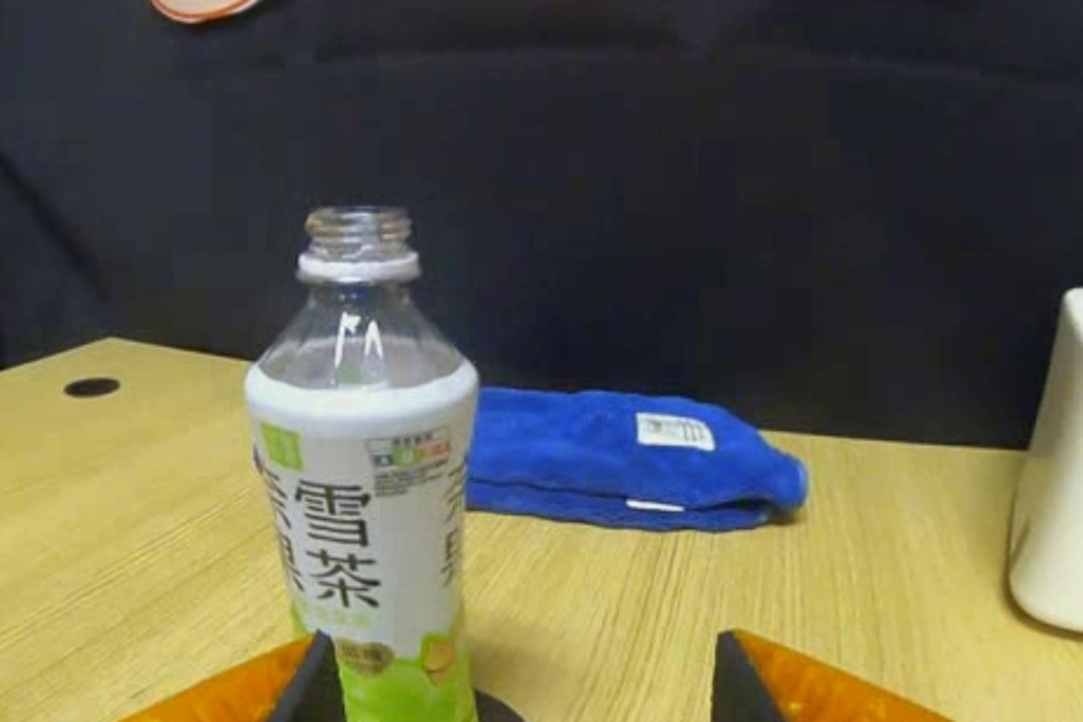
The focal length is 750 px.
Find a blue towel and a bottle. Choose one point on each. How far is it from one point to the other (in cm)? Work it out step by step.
Blue towel: pixel (641, 462), depth ≈ 41.9 cm
Bottle: pixel (359, 385), depth ≈ 16.0 cm
Gap across the image ≈ 12.9 cm
Depth gap = 41.9 − 16.0 = 25.9 cm
Total distance = √(gap across the image² + depth gap²) = √(12.9² + 25.9²) = 28.9 cm
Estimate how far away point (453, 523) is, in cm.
18.1
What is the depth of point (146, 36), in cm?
60.8
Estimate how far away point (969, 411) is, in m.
0.441
